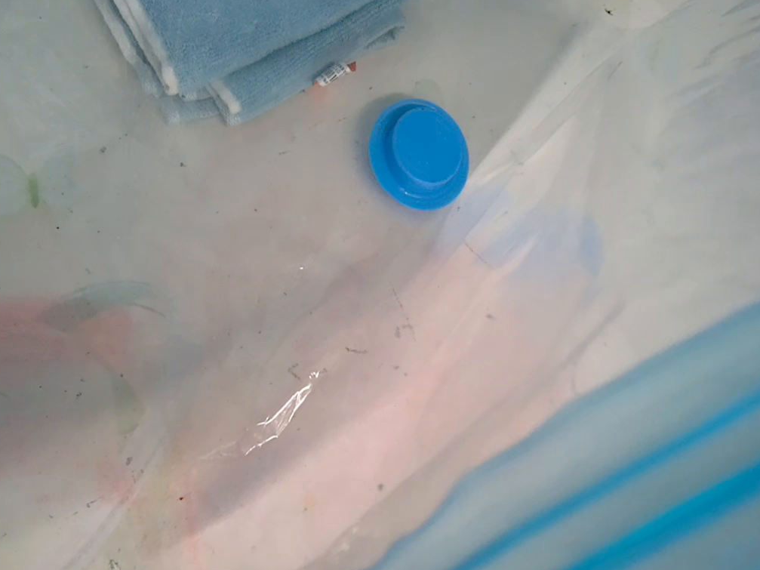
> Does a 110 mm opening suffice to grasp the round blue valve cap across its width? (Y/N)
Y.
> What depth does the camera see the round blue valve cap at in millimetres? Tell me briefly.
254 mm from the camera.
